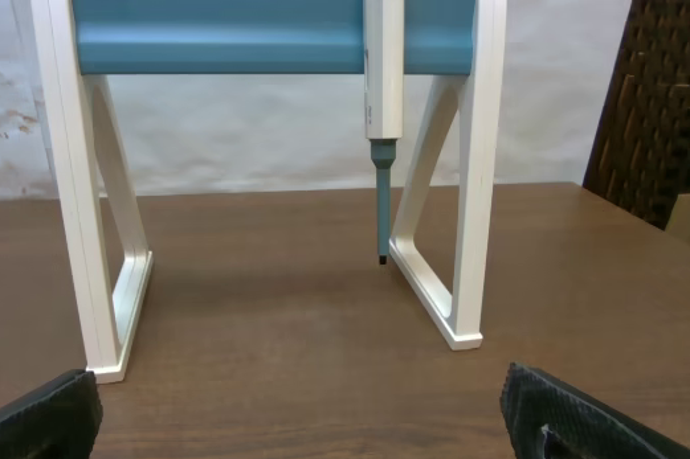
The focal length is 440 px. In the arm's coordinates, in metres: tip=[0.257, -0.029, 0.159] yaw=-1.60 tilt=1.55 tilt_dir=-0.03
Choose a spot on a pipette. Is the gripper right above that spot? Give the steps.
Pipette: at (382, 132)
Going straight down, the gripper lands: below the picture
Offset right in the picture ≈ 0.046 m
Offset up in the picture ≈ 0.207 m
Picture right, in the arm's axes = (cos(yaw), sin(yaw)) = (cos(-1.60), sin(-1.60)) = (-0.029, -1.000)
Picture up, in the arm's axes = (-sin(yaw), cos(yaw)) = (1.000, -0.029)
Move = offset right × picture right + offset up × picture up = 0.046 × (-0.029, -1.000) + 0.207 × (1.000, -0.029) = (0.206, -0.052) m
Target = tip + move = (0.257, -0.029) + (0.206, -0.052) = (0.463, -0.081) m
Distance to move = √(0.206² + (-0.052)²) = 0.212 m
Lined up (within 0.02 m)? 0.212 ≥ 0.02, so no
